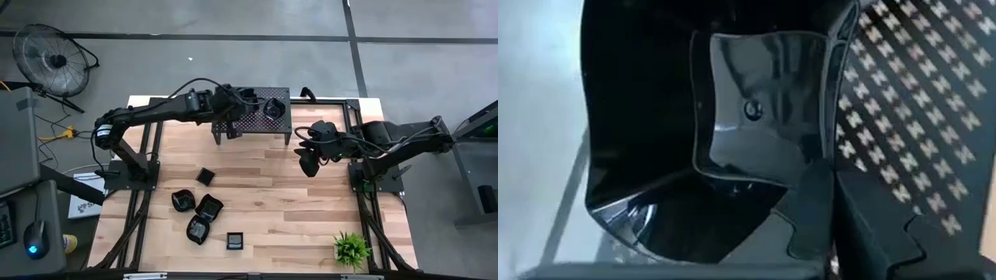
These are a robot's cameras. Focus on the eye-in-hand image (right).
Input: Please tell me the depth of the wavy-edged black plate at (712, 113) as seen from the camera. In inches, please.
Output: 5.6in.
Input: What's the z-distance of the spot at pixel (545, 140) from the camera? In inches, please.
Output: 76.0in.
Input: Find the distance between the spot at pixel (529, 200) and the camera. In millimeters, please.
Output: 1895mm.
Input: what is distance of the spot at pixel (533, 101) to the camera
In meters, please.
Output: 2.033m.
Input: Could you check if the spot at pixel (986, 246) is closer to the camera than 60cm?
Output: Yes.
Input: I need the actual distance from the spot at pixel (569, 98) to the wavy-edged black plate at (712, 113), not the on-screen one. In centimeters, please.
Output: 192.8cm.
